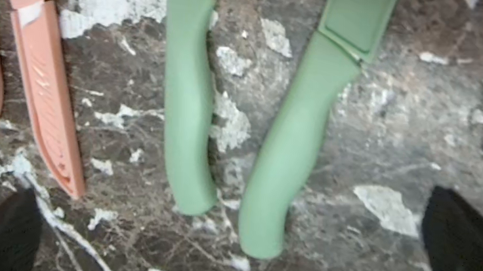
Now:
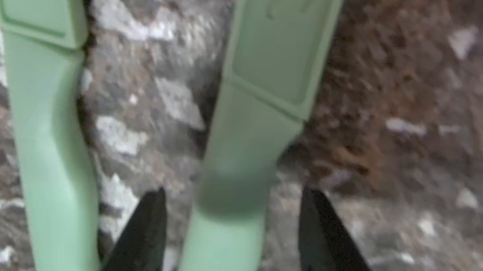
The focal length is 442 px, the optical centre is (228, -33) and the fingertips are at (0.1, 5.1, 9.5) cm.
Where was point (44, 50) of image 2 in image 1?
out of view
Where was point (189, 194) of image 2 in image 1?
[276, 108]
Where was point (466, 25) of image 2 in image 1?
out of view
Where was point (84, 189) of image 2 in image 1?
[205, 101]
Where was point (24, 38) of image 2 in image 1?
out of view
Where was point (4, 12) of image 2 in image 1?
out of view
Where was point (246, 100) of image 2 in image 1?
[330, 47]
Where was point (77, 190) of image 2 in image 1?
[201, 96]
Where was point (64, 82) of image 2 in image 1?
[204, 16]
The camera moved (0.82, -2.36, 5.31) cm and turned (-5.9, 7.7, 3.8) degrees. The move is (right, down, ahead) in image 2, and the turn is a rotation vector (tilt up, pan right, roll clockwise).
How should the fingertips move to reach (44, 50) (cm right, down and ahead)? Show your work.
Match in image 1: out of view, so can't triangulate
Estimated depth ≈ 9.8 cm
Right of the camera = (x − centre x) × depth ÷ focal length = (44 − 228) × 9.8 ÷ 442 = -4.1 cm
Down from the camera = (y − centre y) × depth ÷ focal length = (50 − (-33)) × 9.8 ÷ 442 = 1.8 cm
Offset = (right, down, depth) − fingertips = (-4.1, 1.8, 9.8) − (0.1, 5.1, 9.5) = (-4.2, -3.3, 0.3) cm
Would closing now pinch that exact spot? no
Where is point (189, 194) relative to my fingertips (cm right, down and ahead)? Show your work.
Match in image 1: (276, 108)
Lens distortion: small
Corrected for the turn = (276, 108) rotated by (5.9, -7.7, -3.8) degrees = (223, 57)
Disparity in y = 57 − 194 = -137 px
Pixels from centre = 57 − (-33) = 90 px
Depth = (focal length × move down − pixels from centre × move ahead) ÷ disparity = (442 × (-2.36) − 90 × 5.31) ÷ (-137) = (-1043.12 − 477.9) ÷ (-137) = -1521.02 ÷ (-137) = 11.1 cm
Right of the camera ≈ -1.0 cm
Down from the camera ≈ 5.3 cm
Offset = (right, down, depth) − fingertips = (-1.0, 5.3, 11.1) − (0.1, 5.1, 9.5) = (-1.1, 0.2, 1.6) cm
Would closing now pinch that exact spot? maybe
